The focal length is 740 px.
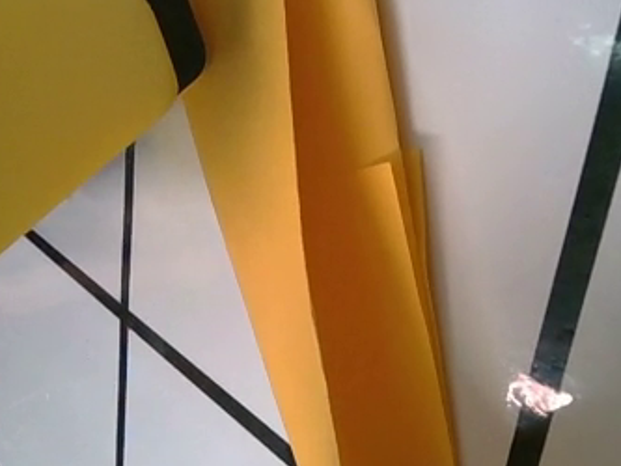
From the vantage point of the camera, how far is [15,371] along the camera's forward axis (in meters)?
0.230

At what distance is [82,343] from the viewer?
183mm

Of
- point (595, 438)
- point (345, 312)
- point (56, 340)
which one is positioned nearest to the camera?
point (595, 438)

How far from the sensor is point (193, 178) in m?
0.133

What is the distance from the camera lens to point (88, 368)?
18.2 centimetres

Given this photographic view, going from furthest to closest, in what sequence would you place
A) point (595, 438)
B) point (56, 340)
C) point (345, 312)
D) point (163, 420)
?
point (56, 340)
point (163, 420)
point (345, 312)
point (595, 438)

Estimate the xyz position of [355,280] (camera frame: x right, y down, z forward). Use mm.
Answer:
(6, 6, 95)

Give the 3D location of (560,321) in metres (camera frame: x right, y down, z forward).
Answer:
(0.027, 0.009, 0.077)

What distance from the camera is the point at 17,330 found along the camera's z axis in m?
0.223

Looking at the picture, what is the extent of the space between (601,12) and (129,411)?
132mm

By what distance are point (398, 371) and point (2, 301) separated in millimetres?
176

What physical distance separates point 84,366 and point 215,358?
64 millimetres

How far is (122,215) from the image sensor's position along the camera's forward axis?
0.516ft

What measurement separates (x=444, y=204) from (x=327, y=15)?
1.10 inches

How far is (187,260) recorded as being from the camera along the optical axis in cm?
13.8

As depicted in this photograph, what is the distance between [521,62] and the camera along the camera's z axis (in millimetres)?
78

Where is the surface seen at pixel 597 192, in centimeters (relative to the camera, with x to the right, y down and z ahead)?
(2.9, -0.4, 7.3)

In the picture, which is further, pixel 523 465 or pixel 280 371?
pixel 280 371

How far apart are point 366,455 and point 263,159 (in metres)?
0.043

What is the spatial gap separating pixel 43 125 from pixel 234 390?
0.208 ft

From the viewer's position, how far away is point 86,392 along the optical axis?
18.4 centimetres

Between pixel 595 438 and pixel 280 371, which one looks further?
pixel 280 371

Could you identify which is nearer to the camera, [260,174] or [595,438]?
[595,438]
